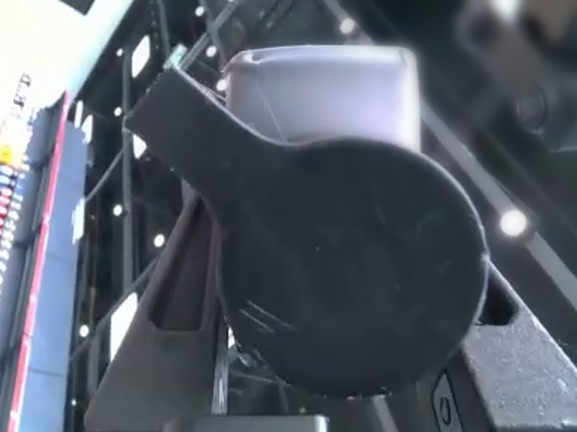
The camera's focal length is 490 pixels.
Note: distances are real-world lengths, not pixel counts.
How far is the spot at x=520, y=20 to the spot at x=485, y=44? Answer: 0.019 m
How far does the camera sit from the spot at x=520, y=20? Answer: 0.202 m
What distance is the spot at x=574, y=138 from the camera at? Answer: 0.182 m
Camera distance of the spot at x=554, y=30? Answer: 0.186 m
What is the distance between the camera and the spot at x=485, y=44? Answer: 0.219 m
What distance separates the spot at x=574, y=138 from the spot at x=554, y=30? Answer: 0.042 m
